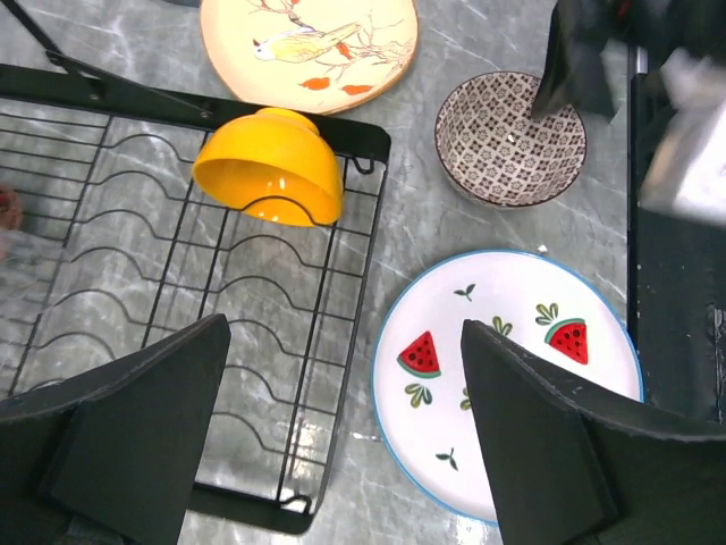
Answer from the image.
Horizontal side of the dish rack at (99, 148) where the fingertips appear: right
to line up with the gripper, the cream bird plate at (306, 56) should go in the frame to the right.
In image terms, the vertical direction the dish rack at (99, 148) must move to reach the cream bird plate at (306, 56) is up.
